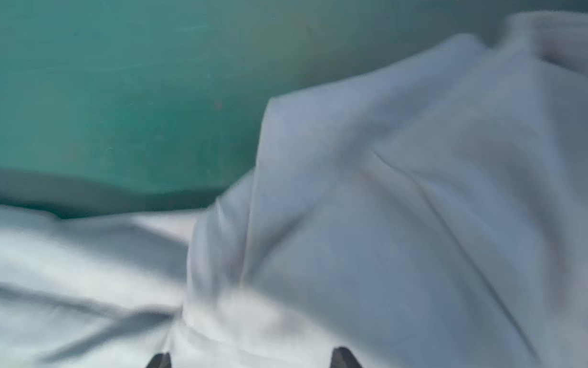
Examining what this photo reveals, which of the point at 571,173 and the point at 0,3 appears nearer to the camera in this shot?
the point at 571,173

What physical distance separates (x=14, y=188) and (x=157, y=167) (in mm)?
96

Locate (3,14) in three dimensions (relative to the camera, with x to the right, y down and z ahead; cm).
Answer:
(-17.8, -9.8, 17.1)

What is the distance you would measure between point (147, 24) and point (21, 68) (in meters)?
0.086

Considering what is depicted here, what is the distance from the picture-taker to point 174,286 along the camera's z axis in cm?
16.1

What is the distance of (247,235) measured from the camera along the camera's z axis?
0.154 m

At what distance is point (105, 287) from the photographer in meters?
0.164

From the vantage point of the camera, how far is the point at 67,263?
0.540ft

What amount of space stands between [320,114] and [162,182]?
0.286 ft

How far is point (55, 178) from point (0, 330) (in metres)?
0.095

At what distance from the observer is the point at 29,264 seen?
0.541 feet

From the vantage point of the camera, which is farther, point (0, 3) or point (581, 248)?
point (0, 3)

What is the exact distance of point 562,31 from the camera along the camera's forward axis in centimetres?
15.2

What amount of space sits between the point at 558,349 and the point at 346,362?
0.115m

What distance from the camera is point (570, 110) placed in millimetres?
151

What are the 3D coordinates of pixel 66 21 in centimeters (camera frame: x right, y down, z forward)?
(-13.2, -8.9, 16.8)

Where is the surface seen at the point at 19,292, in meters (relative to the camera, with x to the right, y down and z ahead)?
(-0.165, 0.061, 0.166)

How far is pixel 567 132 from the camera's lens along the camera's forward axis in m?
0.150

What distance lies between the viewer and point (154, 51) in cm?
16.5

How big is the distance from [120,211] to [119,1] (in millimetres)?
109
